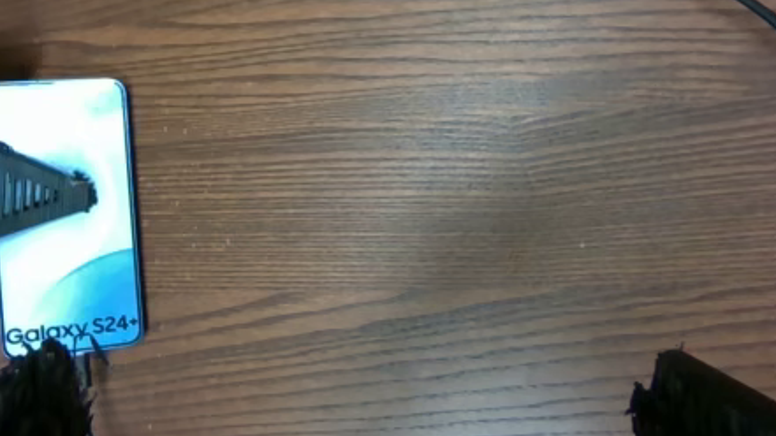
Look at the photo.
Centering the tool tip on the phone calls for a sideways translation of eighteen centimetres to the left.
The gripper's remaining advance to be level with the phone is twenty-one centimetres.
